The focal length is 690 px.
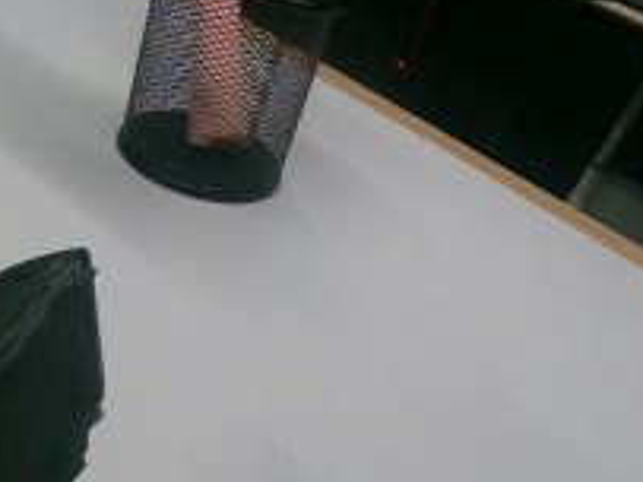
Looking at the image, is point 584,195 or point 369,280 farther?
point 584,195

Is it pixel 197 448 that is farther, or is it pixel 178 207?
pixel 178 207

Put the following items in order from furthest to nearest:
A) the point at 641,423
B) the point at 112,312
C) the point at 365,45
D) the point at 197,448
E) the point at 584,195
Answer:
1. the point at 365,45
2. the point at 584,195
3. the point at 641,423
4. the point at 112,312
5. the point at 197,448

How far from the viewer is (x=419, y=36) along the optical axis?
192.6 cm

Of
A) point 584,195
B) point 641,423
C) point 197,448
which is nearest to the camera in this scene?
point 197,448

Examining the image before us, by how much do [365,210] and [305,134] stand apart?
8.7 cm

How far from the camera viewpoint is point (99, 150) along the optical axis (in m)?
0.323

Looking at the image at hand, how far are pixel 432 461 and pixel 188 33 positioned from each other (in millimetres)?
191

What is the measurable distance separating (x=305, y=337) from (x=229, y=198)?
0.301 feet

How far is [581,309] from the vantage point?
1.173 feet

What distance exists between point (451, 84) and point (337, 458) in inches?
70.35

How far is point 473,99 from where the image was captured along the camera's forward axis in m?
1.859

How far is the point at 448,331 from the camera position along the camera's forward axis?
297mm

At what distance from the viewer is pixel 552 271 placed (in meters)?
0.386

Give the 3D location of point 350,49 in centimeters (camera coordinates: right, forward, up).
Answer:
(8.2, 194.7, 54.4)

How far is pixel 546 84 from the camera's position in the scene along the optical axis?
1.729 metres

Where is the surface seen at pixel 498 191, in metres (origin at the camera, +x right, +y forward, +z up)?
(0.120, 0.464, 0.033)

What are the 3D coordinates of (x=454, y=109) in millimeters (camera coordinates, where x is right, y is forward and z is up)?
(369, 1898, 365)

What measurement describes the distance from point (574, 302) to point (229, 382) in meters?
0.213

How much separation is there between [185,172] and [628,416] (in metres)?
0.219

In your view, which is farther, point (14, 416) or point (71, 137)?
point (71, 137)

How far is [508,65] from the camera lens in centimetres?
178.1

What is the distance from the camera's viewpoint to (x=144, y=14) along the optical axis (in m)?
0.519
